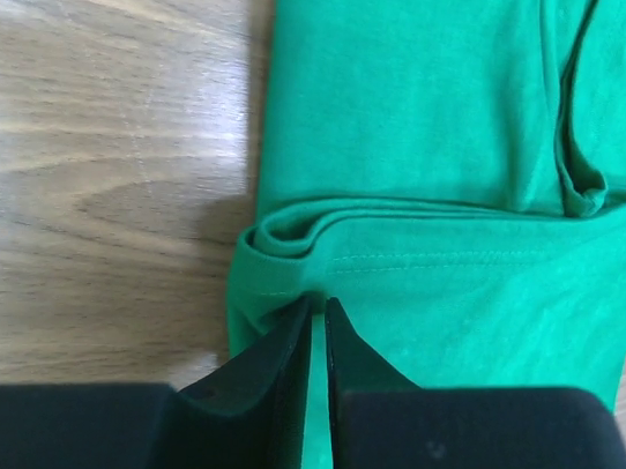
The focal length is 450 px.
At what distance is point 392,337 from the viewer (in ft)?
0.56

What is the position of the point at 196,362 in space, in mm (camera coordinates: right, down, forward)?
(-37, 40, 143)

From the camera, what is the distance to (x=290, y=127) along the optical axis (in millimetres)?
132

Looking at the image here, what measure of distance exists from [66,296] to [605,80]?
221mm

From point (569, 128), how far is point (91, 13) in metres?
0.18

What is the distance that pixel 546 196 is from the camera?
0.19 metres

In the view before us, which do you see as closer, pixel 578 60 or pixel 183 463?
pixel 183 463

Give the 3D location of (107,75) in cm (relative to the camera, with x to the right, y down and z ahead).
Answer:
(-4.9, -3.8, 11.1)

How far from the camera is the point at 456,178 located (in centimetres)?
16.7

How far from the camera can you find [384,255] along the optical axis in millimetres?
157

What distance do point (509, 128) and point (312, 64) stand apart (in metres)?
0.09

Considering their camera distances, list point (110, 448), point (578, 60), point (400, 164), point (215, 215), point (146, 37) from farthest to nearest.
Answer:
point (578, 60)
point (400, 164)
point (215, 215)
point (146, 37)
point (110, 448)

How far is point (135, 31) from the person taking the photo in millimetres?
111

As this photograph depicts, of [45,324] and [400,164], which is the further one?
[400,164]

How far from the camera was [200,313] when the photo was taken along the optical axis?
0.14 metres

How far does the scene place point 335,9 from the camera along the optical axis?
0.421ft

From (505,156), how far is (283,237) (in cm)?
9.7

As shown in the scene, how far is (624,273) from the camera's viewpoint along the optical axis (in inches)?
9.38

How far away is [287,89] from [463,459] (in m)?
0.12

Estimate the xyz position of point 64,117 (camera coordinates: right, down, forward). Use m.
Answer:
(-0.058, -0.027, 0.109)

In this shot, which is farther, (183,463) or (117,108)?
(117,108)

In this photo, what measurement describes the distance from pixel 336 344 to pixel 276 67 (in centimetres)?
7.7

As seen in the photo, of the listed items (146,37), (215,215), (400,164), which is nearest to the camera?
(146,37)
